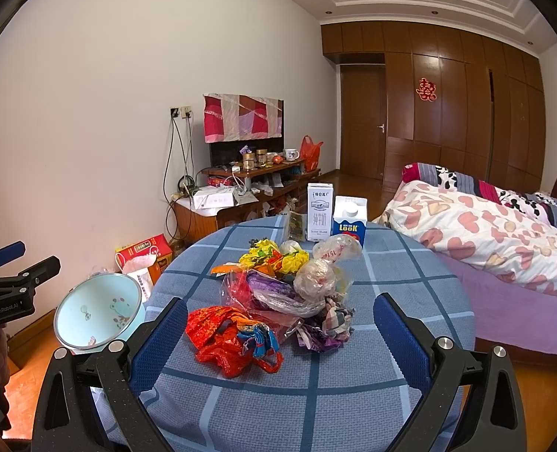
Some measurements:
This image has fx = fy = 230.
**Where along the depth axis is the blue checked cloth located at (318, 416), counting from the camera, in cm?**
Roughly 17.0 cm from the viewpoint.

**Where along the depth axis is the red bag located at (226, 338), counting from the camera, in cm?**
Roughly 23.8 cm from the viewpoint.

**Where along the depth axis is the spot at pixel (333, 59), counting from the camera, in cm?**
Roughly 309.6 cm from the viewpoint.

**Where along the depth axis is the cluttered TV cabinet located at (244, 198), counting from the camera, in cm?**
Roughly 144.8 cm from the viewpoint.

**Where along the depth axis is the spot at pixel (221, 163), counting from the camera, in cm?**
Roughly 166.6 cm from the viewpoint.

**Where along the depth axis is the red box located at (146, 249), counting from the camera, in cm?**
Roughly 121.4 cm from the viewpoint.

